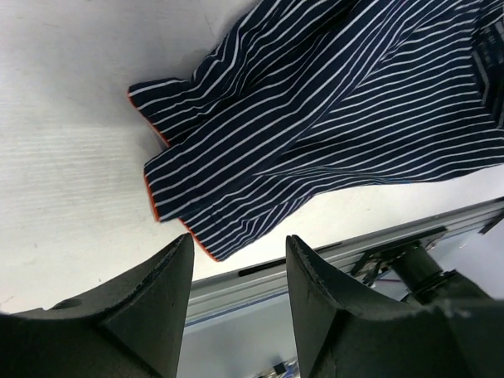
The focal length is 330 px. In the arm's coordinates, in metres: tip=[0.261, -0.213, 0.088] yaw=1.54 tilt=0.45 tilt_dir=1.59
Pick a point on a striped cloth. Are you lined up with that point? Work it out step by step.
Striped cloth: at (322, 95)
Spot straight below the gripper: (210, 182)
Offset right in the picture ≈ 0.069 m
Offset up in the picture ≈ 0.030 m
Picture right, in the arm's axes = (cos(yaw), sin(yaw)) = (cos(1.54), sin(1.54)) = (0.031, 1.000)
Picture up, in the arm's axes = (-sin(yaw), cos(yaw)) = (-1.000, 0.031)
Move = offset right × picture right + offset up × picture up = 0.069 × (0.031, 1.000) + 0.030 × (-1.000, 0.031) = (-0.028, 0.070) m
New position = tip + move = (0.261, -0.213) + (-0.028, 0.070) = (0.233, -0.143) m
Length of the move = √((-0.028)² + 0.070²) = 0.075 m
Lined up (within 0.02 m)? 0.075 ≥ 0.02, so no
